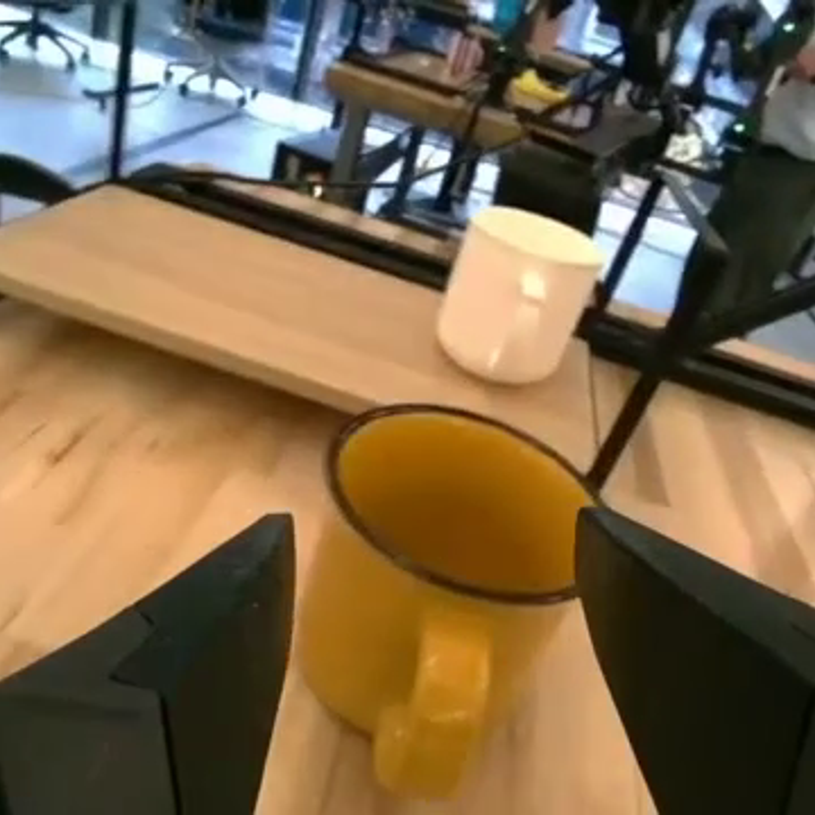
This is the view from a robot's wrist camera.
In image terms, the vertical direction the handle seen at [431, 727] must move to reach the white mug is up.
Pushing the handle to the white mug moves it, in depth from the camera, farther
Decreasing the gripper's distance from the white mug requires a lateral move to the right.
